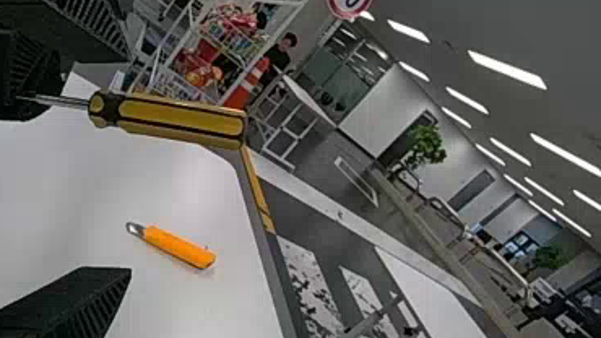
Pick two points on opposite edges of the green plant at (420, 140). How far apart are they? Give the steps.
Actual span ~ 83.1 cm
Edges: (416, 125), (426, 163)
Span in pixels = sqrt((426 - 416)**2 + (163 - 125)**2) = 39 px
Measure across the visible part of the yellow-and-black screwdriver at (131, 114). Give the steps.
Actual span ~ 1.8 cm
Edges: (128, 132), (135, 95)
Span in pixels = sqrt((135 - 128)**2 + (132 - 95)**2) = 38 px
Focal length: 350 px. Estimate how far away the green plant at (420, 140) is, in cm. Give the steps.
Distance from the camera = focal length * actual span / span in pixels = 350 * 83.1 / 39 = 745.8 cm
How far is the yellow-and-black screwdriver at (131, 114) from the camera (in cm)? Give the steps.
Distance from the camera = focal length * actual span / span in pixels = 350 * 1.8 / 38 = 16.6 cm
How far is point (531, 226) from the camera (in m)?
7.561
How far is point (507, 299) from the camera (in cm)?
629.5
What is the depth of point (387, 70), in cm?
716.4
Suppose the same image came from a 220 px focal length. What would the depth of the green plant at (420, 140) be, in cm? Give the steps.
Distance from the camera = focal length * actual span / span in pixels = 220 * 83.1 / 39 = 468.8 cm
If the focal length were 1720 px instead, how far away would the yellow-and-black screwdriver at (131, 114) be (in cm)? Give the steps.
Distance from the camera = focal length * actual span / span in pixels = 1720 * 1.8 / 38 = 81.5 cm
